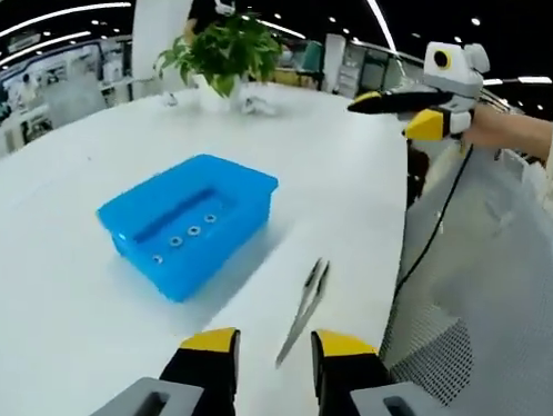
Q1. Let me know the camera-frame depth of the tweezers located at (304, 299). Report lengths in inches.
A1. Around 7.9 in.

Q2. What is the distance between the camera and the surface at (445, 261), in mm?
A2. Around 231 mm.

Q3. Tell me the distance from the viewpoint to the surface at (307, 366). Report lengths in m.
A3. Around 0.149 m.

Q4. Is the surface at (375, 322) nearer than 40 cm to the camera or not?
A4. Yes.

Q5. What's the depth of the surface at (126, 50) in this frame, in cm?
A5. Around 280.6 cm.

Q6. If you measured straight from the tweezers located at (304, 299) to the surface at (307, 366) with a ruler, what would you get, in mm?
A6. Around 65 mm.

